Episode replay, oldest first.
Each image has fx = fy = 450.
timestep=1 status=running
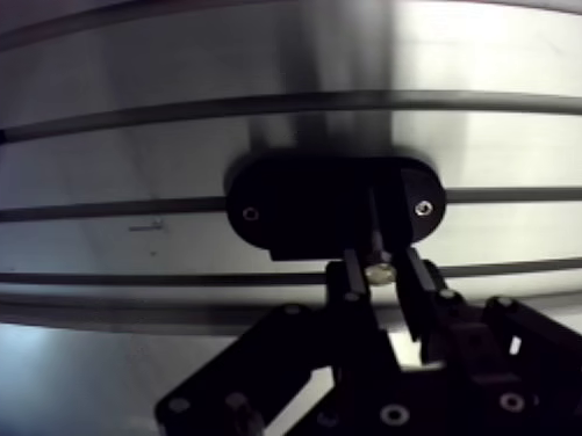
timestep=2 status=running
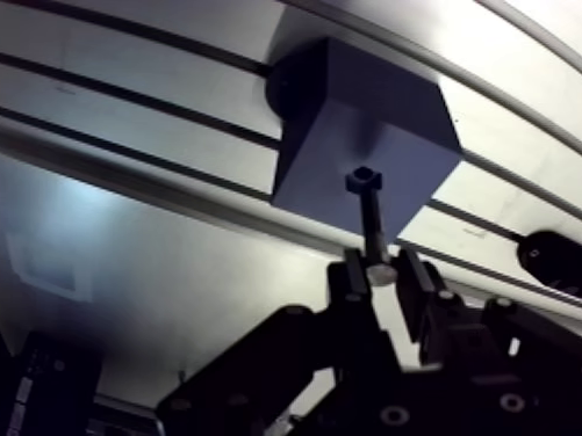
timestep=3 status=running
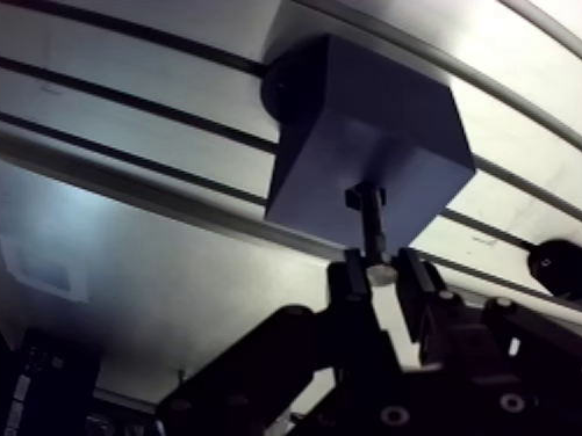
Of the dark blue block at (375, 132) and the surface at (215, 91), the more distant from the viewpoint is the surface at (215, 91).
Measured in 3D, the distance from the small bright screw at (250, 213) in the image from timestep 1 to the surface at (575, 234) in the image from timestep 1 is eighteen centimetres.
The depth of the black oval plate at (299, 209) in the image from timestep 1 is twenty centimetres.
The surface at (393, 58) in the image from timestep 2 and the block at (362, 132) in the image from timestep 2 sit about seven centimetres from each other.
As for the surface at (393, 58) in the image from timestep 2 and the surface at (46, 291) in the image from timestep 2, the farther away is the surface at (46, 291) in the image from timestep 2.
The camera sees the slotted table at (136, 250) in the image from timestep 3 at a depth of thirty-five centimetres.
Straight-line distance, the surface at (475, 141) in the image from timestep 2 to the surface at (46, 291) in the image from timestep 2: forty-six centimetres.
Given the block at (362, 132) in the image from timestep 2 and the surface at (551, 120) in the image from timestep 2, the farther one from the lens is the surface at (551, 120) in the image from timestep 2.
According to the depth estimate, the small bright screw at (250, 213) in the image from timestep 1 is twenty-one centimetres from the camera.
